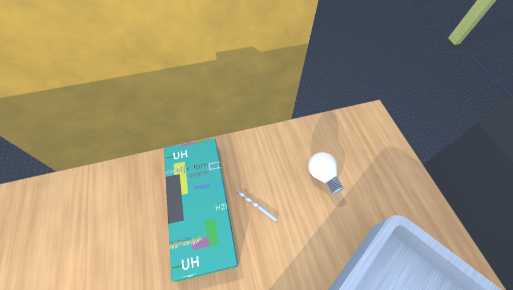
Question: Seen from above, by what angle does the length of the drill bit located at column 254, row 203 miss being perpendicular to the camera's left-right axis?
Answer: Approx. 55 deg.

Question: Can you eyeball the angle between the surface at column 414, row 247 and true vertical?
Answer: Approx. 1 deg.

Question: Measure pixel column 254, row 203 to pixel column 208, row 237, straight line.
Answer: Approx. 58 mm.

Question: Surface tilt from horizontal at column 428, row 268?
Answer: Approx. 0 deg.

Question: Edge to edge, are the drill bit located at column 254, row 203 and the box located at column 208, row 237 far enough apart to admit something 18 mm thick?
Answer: No.

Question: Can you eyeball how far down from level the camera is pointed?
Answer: Approx. 60 deg.

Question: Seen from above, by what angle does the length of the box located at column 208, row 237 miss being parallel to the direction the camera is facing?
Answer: Approx. 15 deg.

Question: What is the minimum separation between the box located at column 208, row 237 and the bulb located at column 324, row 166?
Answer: Approx. 93 mm.

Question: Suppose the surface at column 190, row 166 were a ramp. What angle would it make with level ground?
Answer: Approx. 0 deg.

